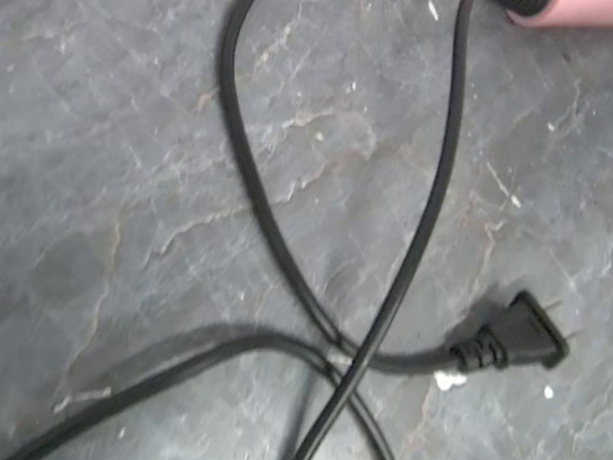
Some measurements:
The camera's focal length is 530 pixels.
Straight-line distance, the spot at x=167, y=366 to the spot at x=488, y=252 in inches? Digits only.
5.7
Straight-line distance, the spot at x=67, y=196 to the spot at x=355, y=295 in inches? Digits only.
4.1
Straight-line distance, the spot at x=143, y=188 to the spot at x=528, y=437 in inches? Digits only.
7.1
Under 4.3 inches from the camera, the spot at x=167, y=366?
no
